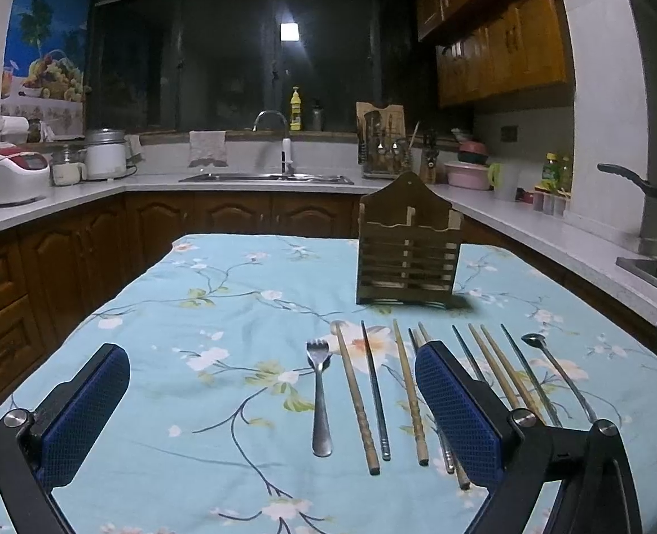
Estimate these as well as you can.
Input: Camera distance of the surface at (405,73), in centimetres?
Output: 196 cm
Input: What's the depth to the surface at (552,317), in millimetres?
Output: 459 mm
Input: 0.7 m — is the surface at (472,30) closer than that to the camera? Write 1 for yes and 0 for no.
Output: 0
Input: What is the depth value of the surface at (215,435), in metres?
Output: 0.24 m
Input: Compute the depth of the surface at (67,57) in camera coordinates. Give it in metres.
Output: 1.48 m
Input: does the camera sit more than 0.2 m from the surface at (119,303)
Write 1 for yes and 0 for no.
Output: 1
